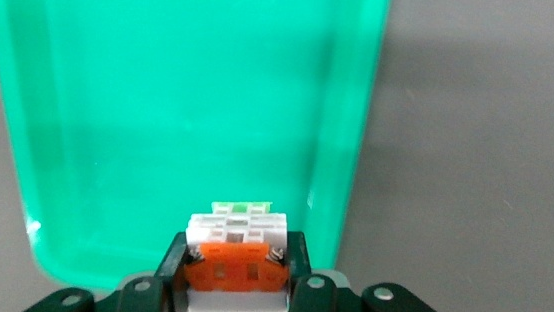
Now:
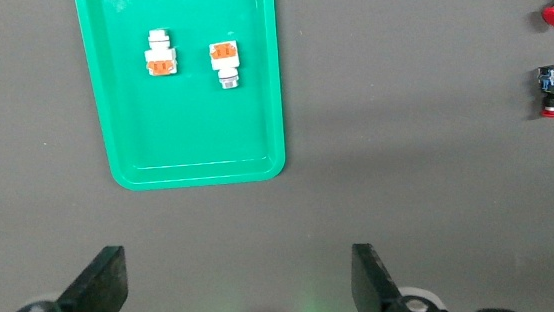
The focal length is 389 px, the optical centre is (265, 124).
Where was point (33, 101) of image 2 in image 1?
out of view
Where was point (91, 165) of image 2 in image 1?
[9, 224]
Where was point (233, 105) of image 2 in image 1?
[255, 188]
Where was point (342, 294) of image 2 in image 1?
out of view
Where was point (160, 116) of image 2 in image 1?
[127, 178]
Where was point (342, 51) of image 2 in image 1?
[475, 140]
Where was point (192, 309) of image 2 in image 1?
out of view
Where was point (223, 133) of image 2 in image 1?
hidden
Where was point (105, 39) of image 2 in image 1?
[41, 33]
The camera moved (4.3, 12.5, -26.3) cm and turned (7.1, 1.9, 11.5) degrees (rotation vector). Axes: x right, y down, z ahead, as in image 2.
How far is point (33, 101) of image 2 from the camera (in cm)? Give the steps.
Same point in image 1: out of view, so can't triangulate
Depth by eye ≈ 58.0 cm
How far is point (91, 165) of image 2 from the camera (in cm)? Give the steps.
Same point in image 1: (9, 224)
Lens distortion: small
With the camera's turn undone = (9, 224) rotated by (-7.1, -1.9, -11.5) degrees = (9, 335)
Disparity in y = 335 − 165 = 170 px
Pixels from centre = 335 − 124 = 211 px
Depth = (focal length × move down − pixels from centre × move ahead) ÷ disparity = (389 × 12.5 − 211 × (-26.3)) ÷ 170 = (4862.5 − (-5549.3)) ÷ 170 = 10411.8 ÷ 170 = 61.2 cm
